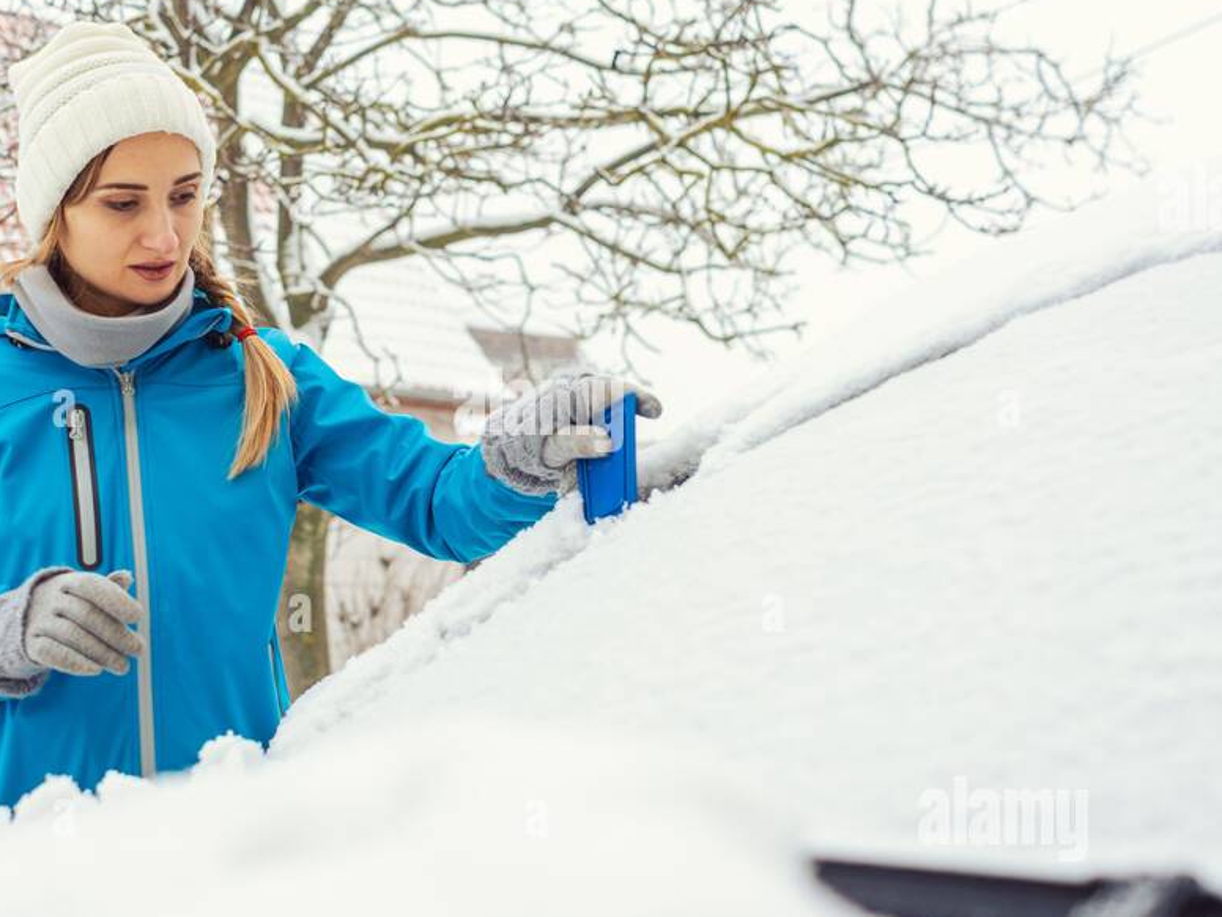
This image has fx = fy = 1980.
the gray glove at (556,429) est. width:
0.4 ft
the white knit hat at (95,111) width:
0.7 ft
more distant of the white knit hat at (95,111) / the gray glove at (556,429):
The white knit hat
